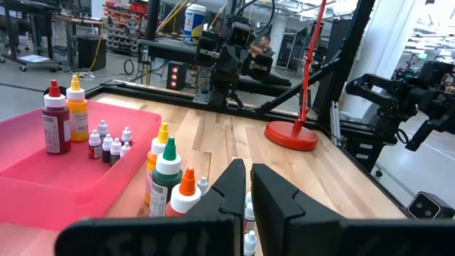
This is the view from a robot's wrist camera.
From where the picture was taken, the red bottle located at [55, 112] is about 37 cm away.
The yellow bottle located at [76, 102] lies at roughly 41 cm from the camera.
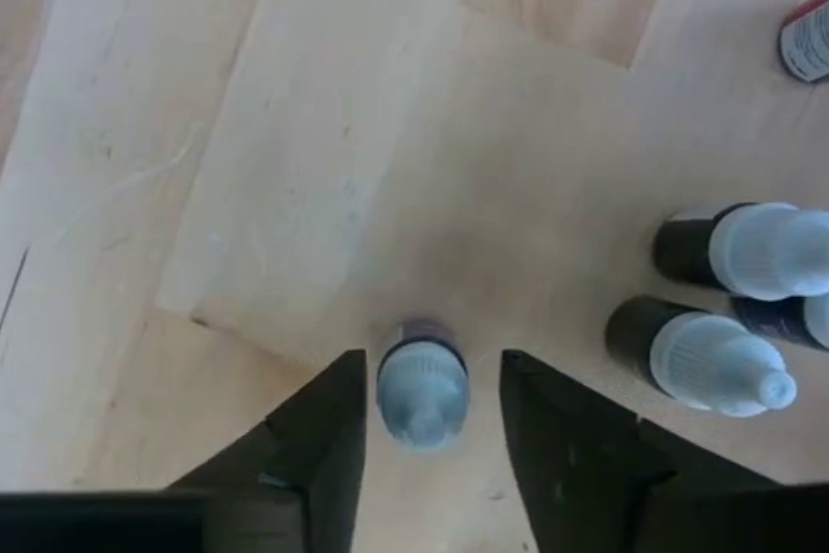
From where the picture was taken, the small bottle located at [714, 366] is about 9 cm away.
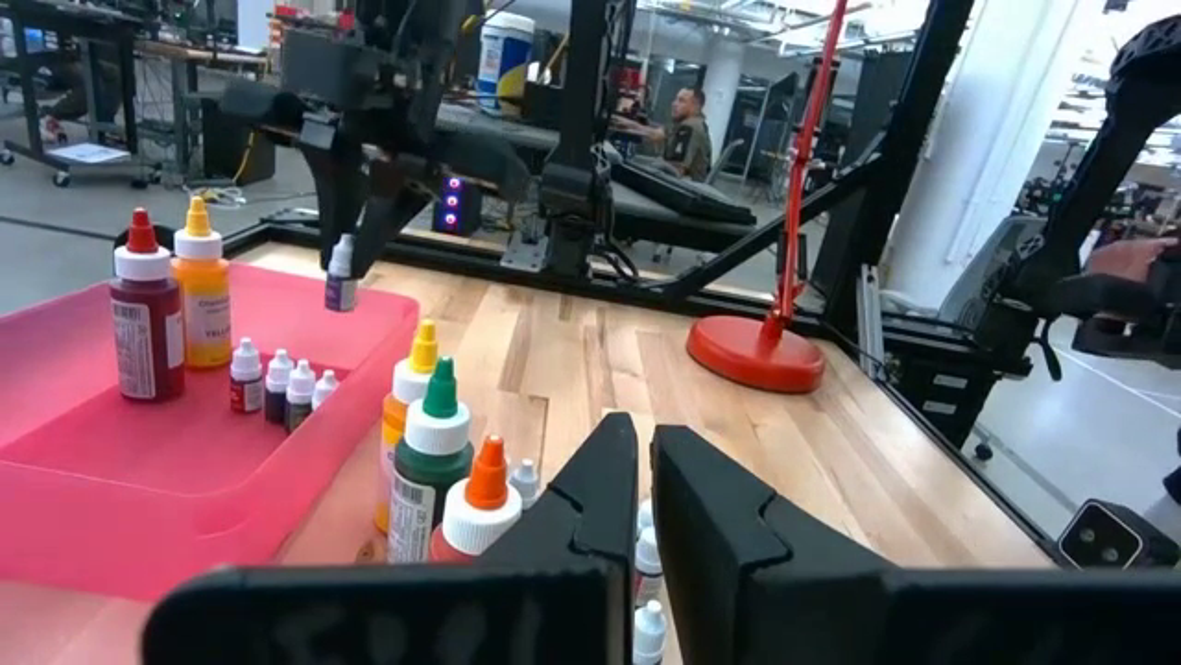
From where the picture was taken, the small bottle located at [144, 289] is about 37 cm away.
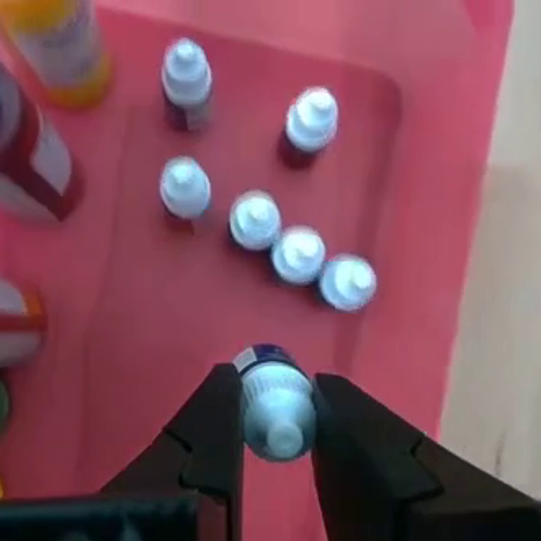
From where the picture was taken, the small dark food coloring bottle located at [185, 64] is about 18 cm away.
